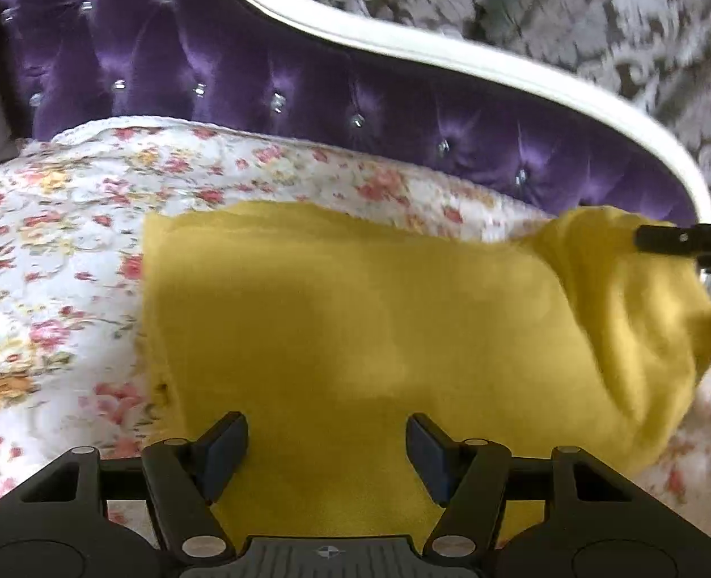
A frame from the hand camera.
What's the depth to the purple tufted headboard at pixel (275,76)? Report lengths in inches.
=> Approximately 16.4 inches.
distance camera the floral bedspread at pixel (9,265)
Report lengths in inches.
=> Approximately 7.6 inches.
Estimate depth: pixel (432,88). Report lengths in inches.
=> Approximately 16.5 inches.
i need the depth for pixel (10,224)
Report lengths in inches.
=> Approximately 8.7 inches.
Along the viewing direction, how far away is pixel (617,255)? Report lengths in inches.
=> Approximately 9.4 inches.
